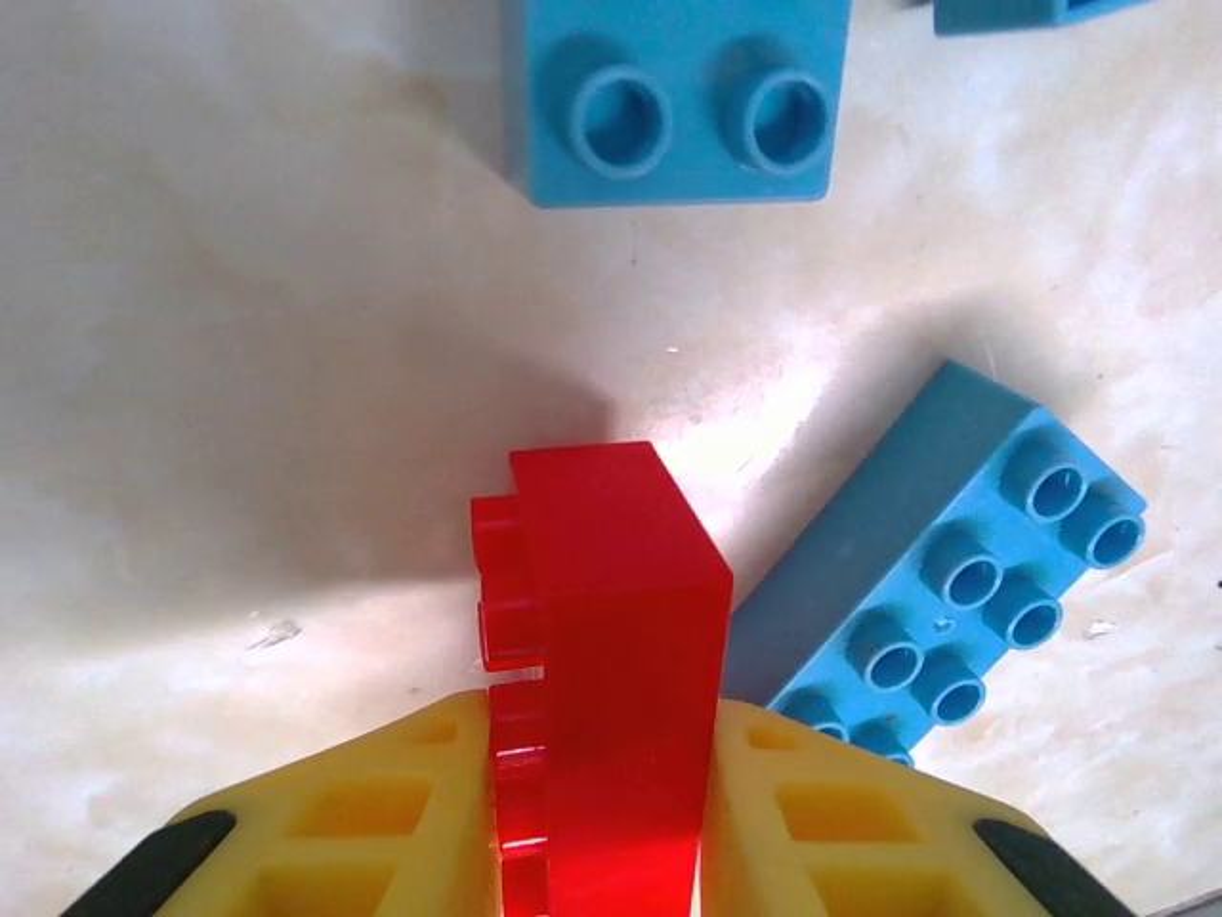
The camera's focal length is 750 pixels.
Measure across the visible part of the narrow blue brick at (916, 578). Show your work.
True span ≈ 3.5 cm
Edges: (828, 504), (1005, 653)
Span in the image = √((1005 − 828)² + (653 − 504)²) = 231 px
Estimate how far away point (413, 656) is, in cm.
11.5
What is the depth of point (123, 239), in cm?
8.2
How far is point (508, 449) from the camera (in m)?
0.104
